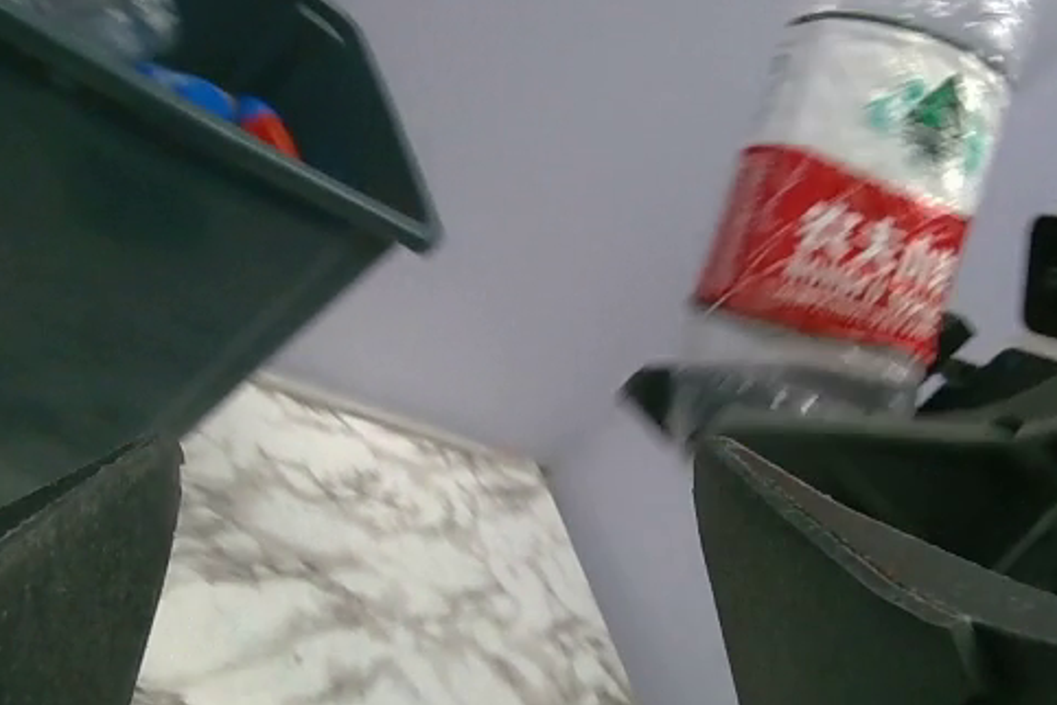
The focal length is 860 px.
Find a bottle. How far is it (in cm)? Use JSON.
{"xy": [826, 281], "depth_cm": 22.1}
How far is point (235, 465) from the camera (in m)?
0.750
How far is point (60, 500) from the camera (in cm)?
11.1
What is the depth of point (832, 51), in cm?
23.4
